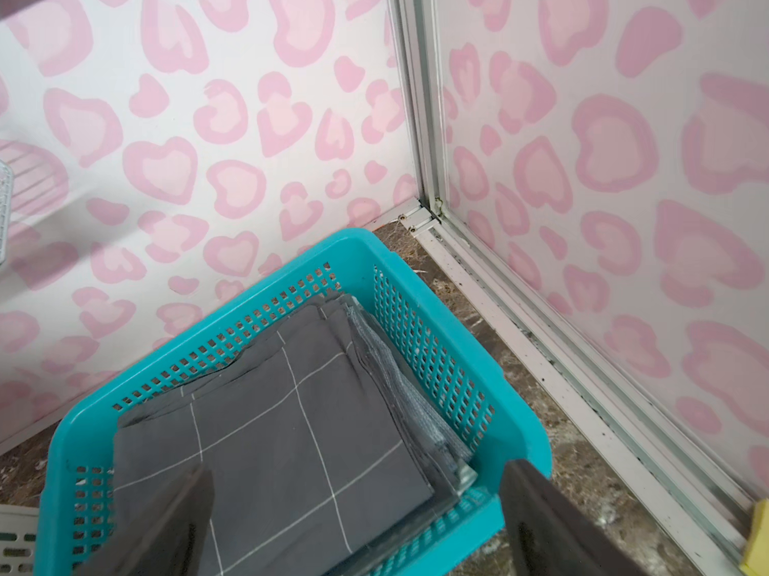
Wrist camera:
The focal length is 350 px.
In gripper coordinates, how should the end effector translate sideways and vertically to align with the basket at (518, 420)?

Move 104 mm right and 79 mm down.

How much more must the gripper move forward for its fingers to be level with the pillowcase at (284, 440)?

132 mm from the fingertips.

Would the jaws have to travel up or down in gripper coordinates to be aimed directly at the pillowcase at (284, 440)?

It's down.

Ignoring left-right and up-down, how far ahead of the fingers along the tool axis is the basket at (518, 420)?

Still 98 mm.

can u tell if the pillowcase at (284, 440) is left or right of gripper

I'm going with left.

